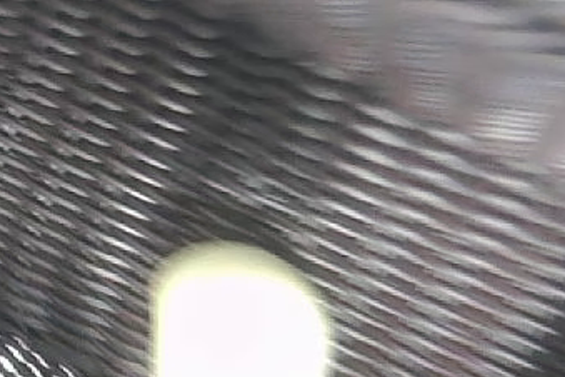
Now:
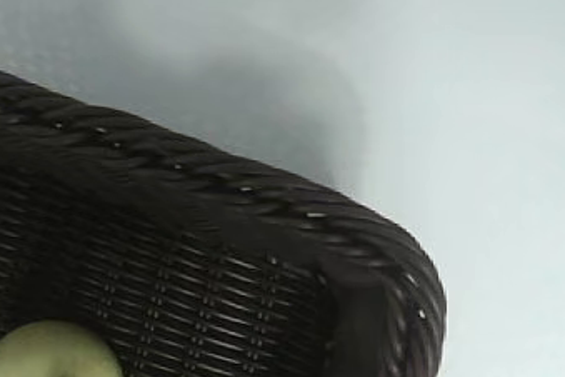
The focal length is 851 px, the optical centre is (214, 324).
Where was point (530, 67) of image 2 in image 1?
out of view
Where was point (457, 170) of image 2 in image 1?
out of view
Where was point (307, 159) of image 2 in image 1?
out of view
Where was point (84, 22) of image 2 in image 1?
out of view
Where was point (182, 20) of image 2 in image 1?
out of view
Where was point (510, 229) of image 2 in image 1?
out of view
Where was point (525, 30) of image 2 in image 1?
out of view
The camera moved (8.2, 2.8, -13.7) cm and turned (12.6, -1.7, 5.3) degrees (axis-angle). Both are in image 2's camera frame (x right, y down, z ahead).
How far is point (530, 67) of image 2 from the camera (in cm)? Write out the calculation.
Match in image 1: out of view, so can't triangulate
Depth by eye ~ 31.4 cm
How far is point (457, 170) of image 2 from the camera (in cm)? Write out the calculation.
Match in image 1: out of view, so can't triangulate
Depth by eye ~ 32.0 cm
